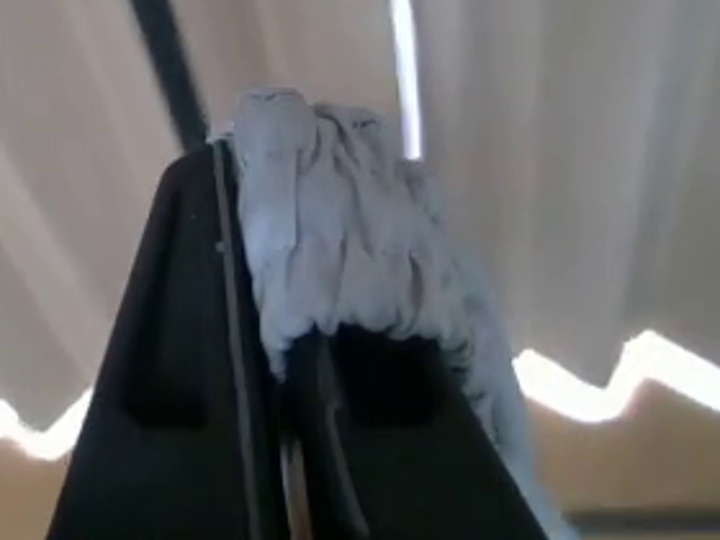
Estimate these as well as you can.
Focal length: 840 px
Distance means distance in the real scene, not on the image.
Euclidean distance the spot at pixel (561, 317) to the spot at pixel (96, 165) - 24.0 inches
distance from the spot at pixel (19, 356) to the spot at pixel (592, 271) - 29.2 inches
depth to the spot at pixel (561, 317) - 43.9 inches
depth separation the spot at pixel (289, 11) to the spot at pixel (592, 271) - 13.4 inches
the spot at pixel (96, 165) z distance from camera - 32.0 inches
